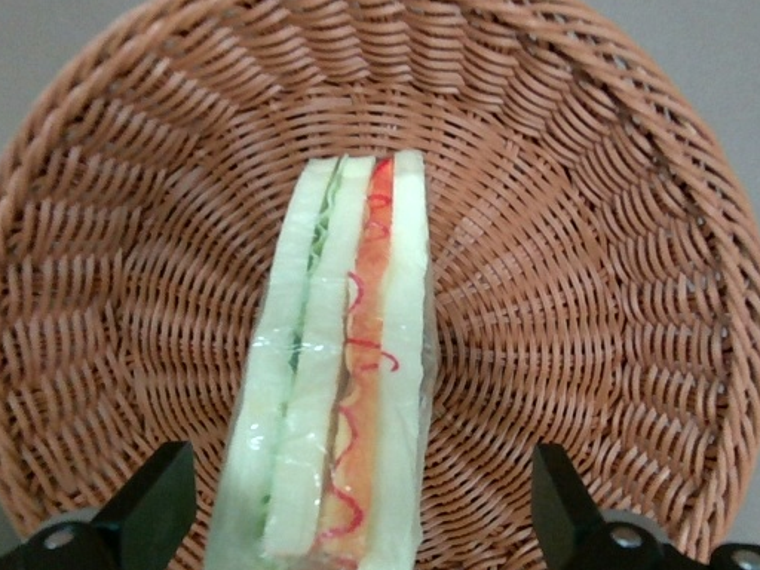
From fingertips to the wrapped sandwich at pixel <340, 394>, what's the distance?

2.0 centimeters.

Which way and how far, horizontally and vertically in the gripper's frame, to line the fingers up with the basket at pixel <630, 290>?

Right 10.4 centimeters, up 3.0 centimeters.

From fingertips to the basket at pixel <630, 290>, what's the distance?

13.4 centimeters.

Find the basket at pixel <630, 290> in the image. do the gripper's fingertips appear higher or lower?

Lower.

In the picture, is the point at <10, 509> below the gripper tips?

Yes.

